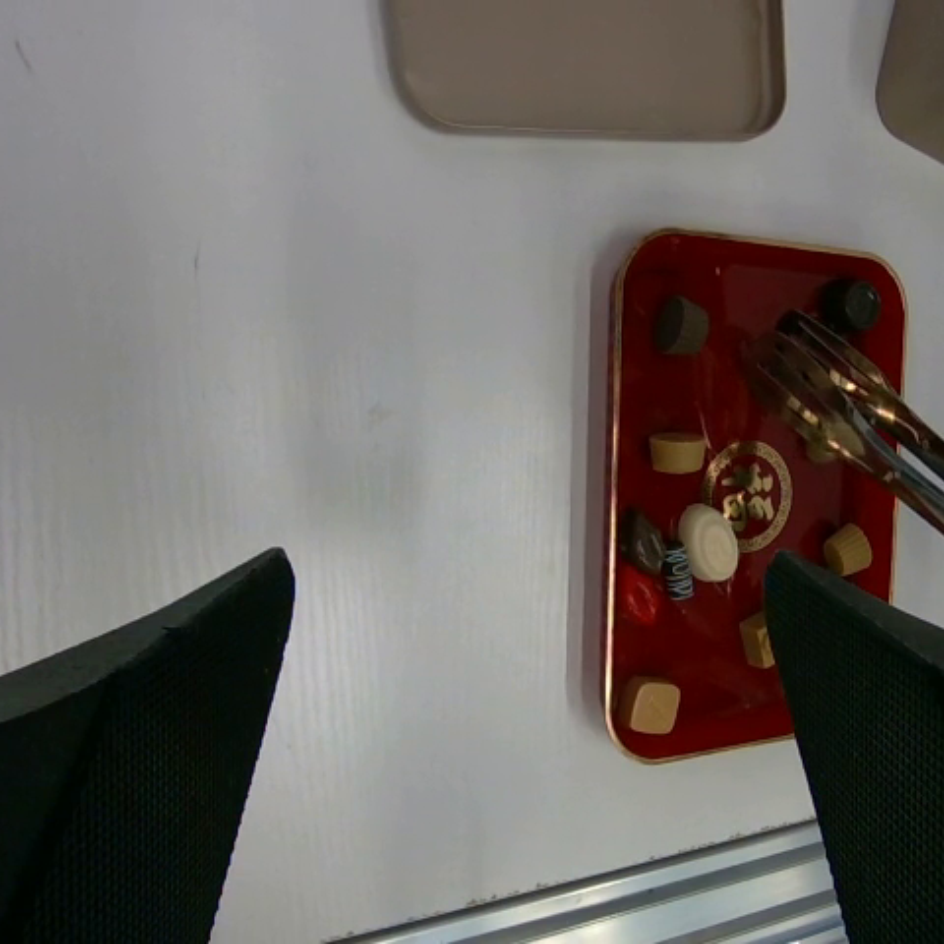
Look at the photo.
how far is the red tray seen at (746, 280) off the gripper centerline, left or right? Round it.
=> 10cm right
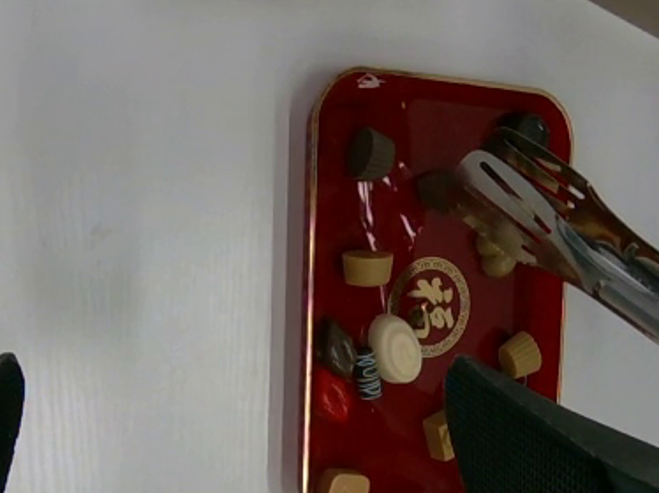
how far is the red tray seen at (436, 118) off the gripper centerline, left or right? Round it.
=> 11cm right
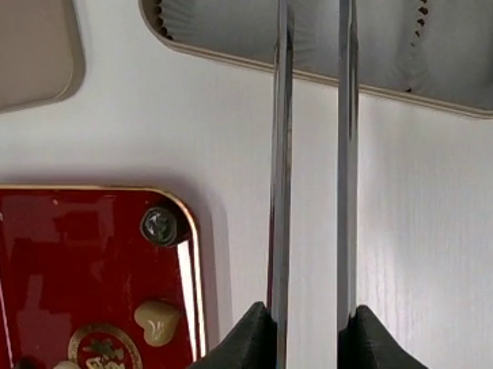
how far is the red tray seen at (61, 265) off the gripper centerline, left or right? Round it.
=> 17cm left
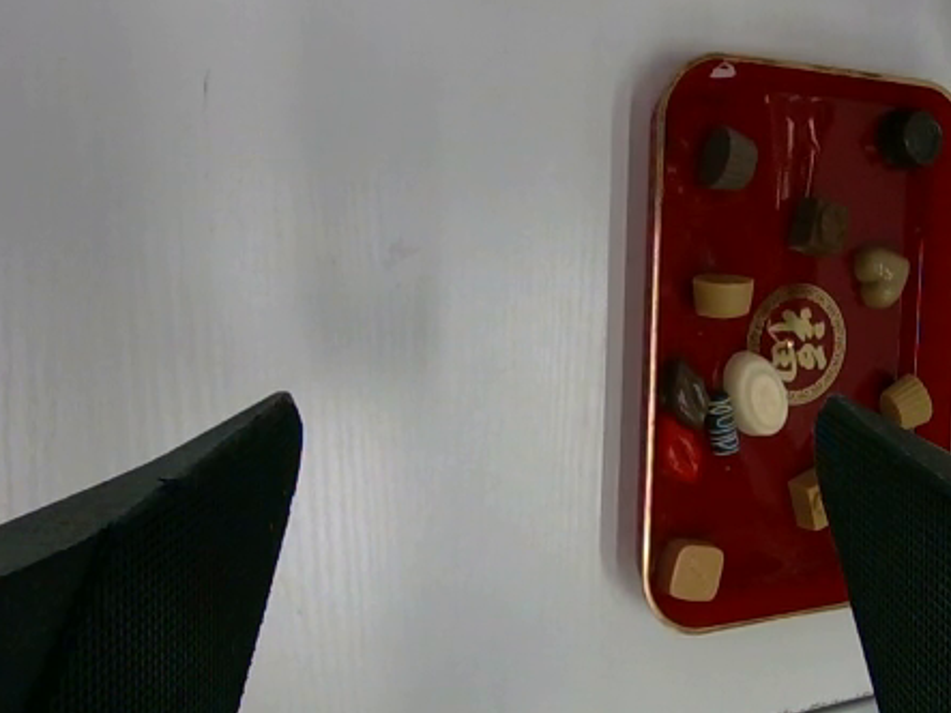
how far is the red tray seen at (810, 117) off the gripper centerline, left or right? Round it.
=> 11cm right
